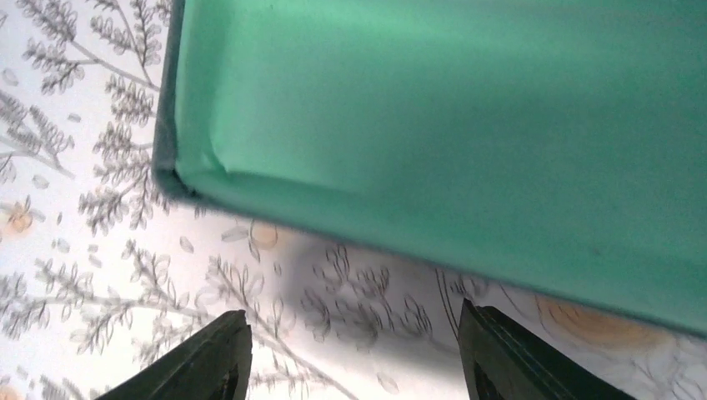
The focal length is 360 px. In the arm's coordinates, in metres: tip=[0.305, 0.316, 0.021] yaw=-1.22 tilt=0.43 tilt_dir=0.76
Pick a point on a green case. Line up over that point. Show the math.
Green case: pixel (464, 133)
Going straight down, the gripper lands at: (369, 316)
Error right in the picture ≈ 0.027 m
Error up in the picture ≈ 0.052 m
Picture right, in the arm's axes = (cos(yaw), sin(yaw)) = (cos(-1.22), sin(-1.22)) = (0.344, -0.939)
Picture up, in the arm's axes = (-sin(yaw), cos(yaw)) = (0.939, 0.344)
Move = error right × picture right + error up × picture up = 0.027 × (0.344, -0.939) + 0.052 × (0.939, 0.344) = (0.058, -0.007) m
Target = tip + move = (0.305, 0.316) + (0.058, -0.007) = (0.363, 0.309) m
Distance to move = √(0.058² + (-0.007)²) = 0.058 m
Lined up to begin with (within 0.02 m)? 0.058 ≥ 0.02, so no
